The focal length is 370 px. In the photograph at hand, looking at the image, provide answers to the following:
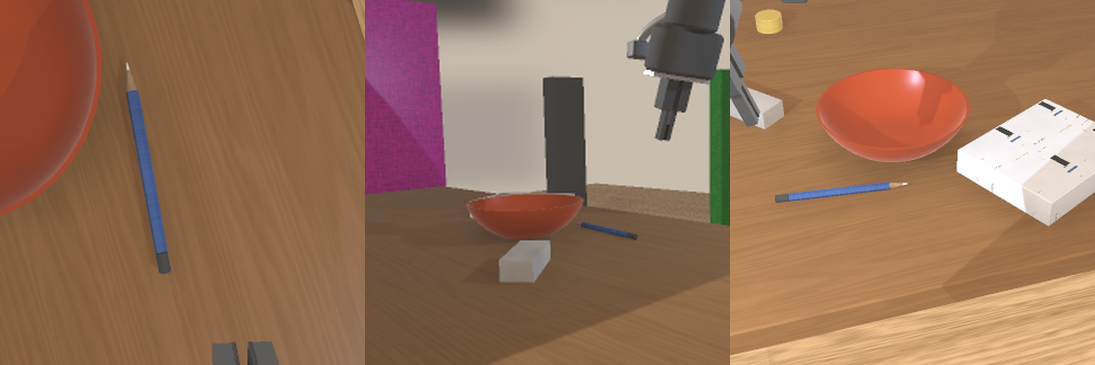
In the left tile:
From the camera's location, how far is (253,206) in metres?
0.249

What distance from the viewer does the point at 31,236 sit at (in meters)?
0.269

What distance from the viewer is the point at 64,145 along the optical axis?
0.807ft

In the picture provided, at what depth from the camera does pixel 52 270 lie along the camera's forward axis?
0.873ft

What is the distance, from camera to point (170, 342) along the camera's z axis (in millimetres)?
254

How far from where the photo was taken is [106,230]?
10.30 inches

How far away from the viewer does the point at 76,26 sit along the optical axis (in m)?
0.241

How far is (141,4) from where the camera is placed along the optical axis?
0.864ft

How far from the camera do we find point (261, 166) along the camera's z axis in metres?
0.249
